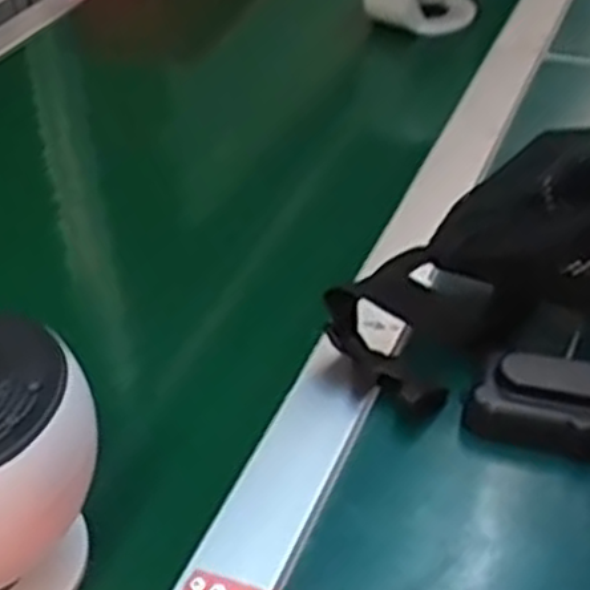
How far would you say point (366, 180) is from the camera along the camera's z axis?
1032mm

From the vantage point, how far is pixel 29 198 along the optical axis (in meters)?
1.17

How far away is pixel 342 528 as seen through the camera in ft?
1.41

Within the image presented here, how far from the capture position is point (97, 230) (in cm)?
117.2

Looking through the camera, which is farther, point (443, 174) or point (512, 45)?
point (512, 45)

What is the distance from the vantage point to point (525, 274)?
51.7 cm

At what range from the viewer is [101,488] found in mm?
1295

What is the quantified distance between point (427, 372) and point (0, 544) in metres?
0.23

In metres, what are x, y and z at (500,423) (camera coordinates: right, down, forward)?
(0.097, 0.061, 0.466)

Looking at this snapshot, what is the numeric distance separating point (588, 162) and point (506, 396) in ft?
0.56

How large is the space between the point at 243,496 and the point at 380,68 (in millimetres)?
590

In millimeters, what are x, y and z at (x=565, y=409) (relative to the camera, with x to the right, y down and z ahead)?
(125, 53, 455)

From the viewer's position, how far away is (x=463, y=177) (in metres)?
0.69

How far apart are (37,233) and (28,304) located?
13.0 cm

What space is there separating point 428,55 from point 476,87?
7.4cm

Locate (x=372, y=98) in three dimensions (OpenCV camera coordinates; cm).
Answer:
(7.8, -19.7, 96.9)

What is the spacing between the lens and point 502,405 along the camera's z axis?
1.526 feet

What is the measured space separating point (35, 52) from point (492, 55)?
0.48 metres

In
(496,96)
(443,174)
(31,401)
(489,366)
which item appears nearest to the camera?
(31,401)

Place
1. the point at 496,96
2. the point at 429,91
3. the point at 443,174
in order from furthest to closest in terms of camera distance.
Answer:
1. the point at 429,91
2. the point at 496,96
3. the point at 443,174

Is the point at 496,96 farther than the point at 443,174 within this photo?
Yes

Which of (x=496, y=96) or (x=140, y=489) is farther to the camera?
(x=140, y=489)

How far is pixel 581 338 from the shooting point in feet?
1.73
